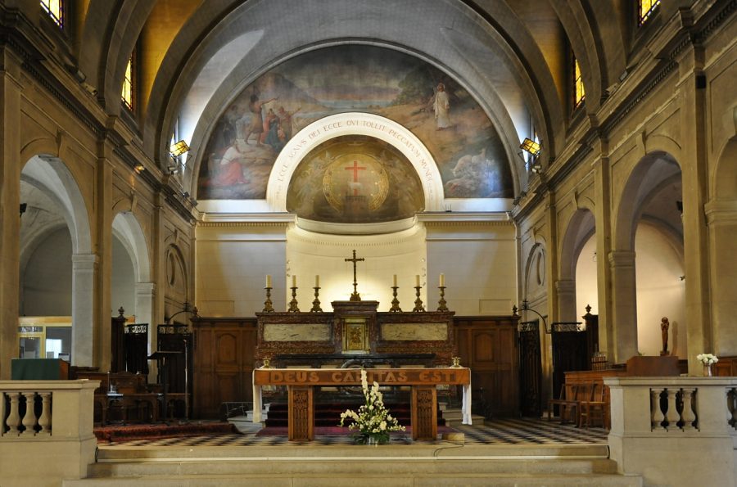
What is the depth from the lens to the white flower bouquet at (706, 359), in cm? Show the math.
Edge pixels: (696, 358), (718, 359)
Actual size across the line of sight ≈ 25.8 cm
Size in pixels = √((718 - 696)² + (359 - 358)²) = 22 px
Focal length ≈ 910 px
Distance = focal length · actual size / size in pixels = 910 · 25.8 / 22 = 1067.2 cm
